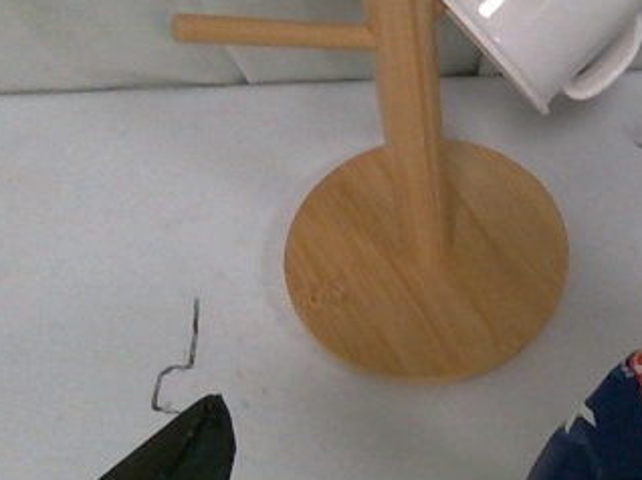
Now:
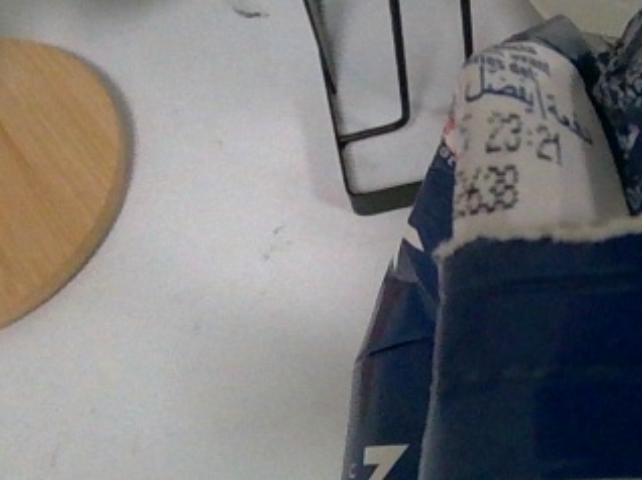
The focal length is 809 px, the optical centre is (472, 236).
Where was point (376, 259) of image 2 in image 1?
out of view
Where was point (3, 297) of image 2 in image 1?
[490, 352]
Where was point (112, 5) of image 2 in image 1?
[534, 123]
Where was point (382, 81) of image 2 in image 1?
out of view
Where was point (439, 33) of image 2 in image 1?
out of view
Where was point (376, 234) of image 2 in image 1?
out of view
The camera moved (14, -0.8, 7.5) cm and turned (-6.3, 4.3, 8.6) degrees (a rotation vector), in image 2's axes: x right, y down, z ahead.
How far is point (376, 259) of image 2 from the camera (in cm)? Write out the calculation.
Same point in image 1: out of view, so can't triangulate
Depth by eye ~ 27.9 cm
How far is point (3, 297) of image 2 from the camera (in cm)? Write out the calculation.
Same point in image 1: (490, 352)
Lens distortion: small
Without the rotation = (490, 352) rotated by (6.3, -4.3, -8.6) degrees = (440, 263)
Disparity in x = 440 - 3 = 437 px
Pixels from centre = 440 - 472 = -32 px
Depth = (focal length * move right - pixels from centre * move ahead) / disparity = (809 * 14 - (-32) * 7.5) / 437 = (11326 - (-240)) / 437 = 11566 / 437 = 26.5 cm
